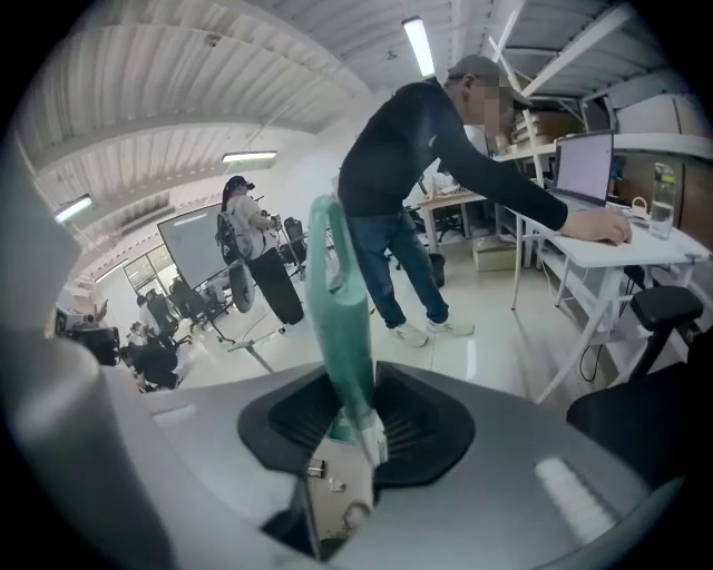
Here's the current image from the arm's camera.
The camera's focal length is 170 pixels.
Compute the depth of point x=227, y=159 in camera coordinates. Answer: Point x=227, y=159 has a depth from the camera of 7.0 ft.
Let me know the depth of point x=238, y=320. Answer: Relative to the camera, point x=238, y=320 sits at a depth of 8.5 ft.
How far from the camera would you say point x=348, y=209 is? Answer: From the lens, point x=348, y=209 is about 2.3 ft away.
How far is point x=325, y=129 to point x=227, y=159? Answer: A string stretched from point x=325, y=129 to point x=227, y=159 would measure 7.0 ft.
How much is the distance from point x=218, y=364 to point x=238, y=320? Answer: The vector from point x=218, y=364 to point x=238, y=320 has a length of 3.7 ft.
